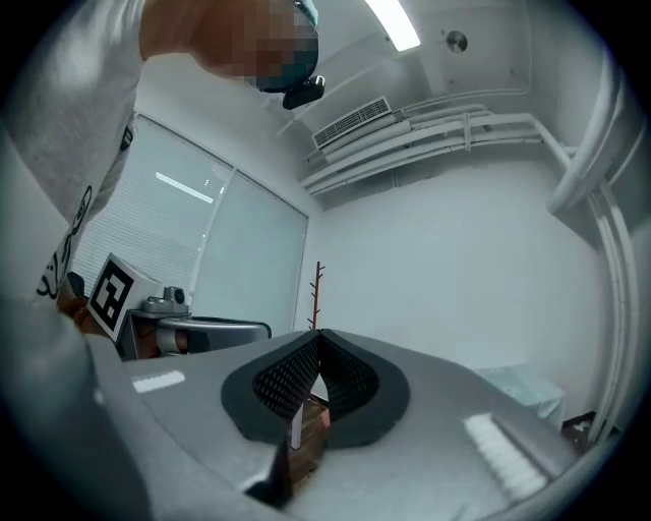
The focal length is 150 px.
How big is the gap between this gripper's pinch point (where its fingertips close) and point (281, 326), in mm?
1807

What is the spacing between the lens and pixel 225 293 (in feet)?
4.037

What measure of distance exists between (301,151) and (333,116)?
0.731 meters

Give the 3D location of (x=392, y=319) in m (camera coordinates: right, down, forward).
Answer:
(0.673, 0.606, 1.395)

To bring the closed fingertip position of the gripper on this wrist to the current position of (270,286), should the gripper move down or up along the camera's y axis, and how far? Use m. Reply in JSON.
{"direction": "down", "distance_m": 0.258}

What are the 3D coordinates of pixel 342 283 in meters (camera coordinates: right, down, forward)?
(0.220, 0.310, 1.854)

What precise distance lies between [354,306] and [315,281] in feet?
2.158

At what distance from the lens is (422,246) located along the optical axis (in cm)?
140.6

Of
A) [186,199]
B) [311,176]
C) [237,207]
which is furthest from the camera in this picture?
[311,176]

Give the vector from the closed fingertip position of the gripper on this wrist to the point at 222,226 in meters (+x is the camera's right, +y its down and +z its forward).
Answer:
(-0.925, -0.342, 1.136)

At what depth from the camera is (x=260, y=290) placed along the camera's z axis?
1.522m

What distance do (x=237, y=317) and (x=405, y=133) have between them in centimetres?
248.9

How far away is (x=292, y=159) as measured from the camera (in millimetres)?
1973

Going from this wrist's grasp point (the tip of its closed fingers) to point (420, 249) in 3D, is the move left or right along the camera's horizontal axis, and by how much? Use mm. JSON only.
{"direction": "right", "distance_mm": 983}

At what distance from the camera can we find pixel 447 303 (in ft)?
3.724

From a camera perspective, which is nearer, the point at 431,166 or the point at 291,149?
the point at 431,166

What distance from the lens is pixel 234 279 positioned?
4.302 ft

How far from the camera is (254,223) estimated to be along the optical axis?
1.512m

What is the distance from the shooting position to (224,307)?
121.0 cm

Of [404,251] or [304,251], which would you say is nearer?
[404,251]

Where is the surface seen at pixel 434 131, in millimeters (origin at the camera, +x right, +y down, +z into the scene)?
(1093, -1249, 1063)

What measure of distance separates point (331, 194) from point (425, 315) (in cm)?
214.6

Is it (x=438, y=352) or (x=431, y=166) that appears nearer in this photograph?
(x=438, y=352)

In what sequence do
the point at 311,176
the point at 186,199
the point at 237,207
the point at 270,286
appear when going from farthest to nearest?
the point at 311,176
the point at 270,286
the point at 237,207
the point at 186,199

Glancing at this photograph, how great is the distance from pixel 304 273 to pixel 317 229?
71.9 centimetres

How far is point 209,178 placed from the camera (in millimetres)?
1126

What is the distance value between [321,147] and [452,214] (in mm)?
1607
